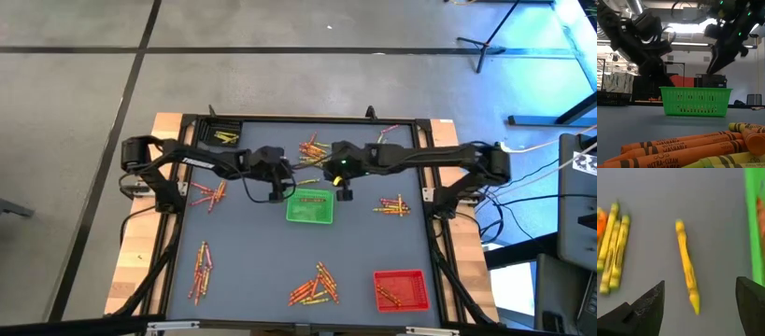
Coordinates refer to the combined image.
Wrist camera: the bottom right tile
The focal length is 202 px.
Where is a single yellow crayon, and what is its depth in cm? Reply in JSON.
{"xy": [686, 267], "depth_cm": 18.1}
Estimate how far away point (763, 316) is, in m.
0.075
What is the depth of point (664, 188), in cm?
24.1
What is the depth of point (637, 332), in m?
0.061
